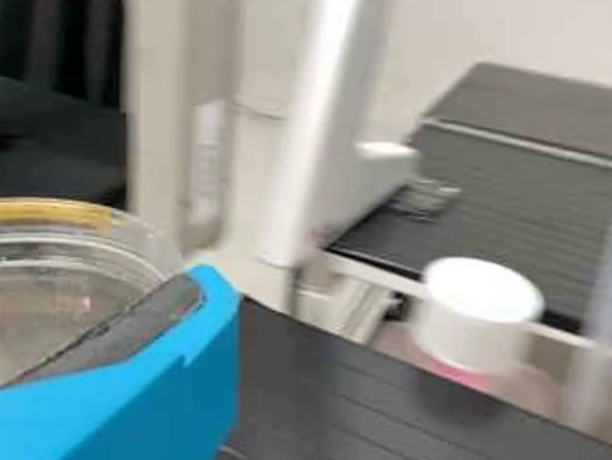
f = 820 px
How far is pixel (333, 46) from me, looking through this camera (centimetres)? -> 32.4
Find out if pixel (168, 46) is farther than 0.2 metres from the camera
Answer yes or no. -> yes
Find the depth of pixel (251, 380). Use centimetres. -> 27.6
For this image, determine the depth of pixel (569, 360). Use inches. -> 13.6
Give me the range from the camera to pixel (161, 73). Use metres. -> 0.295
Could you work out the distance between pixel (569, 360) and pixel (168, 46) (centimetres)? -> 20.6
